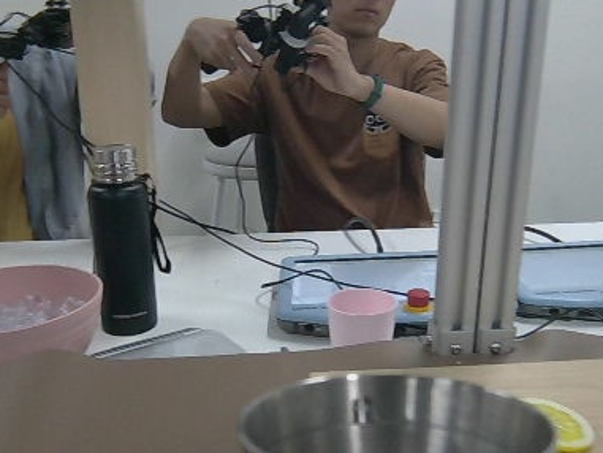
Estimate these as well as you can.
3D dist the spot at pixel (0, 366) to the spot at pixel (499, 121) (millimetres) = 441
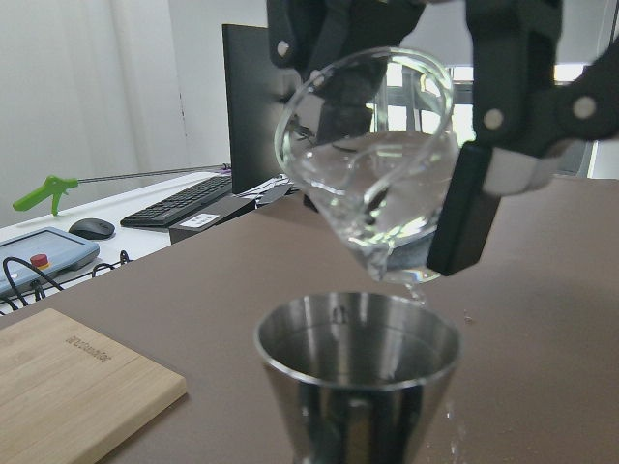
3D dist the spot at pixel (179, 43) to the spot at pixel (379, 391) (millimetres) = 2338
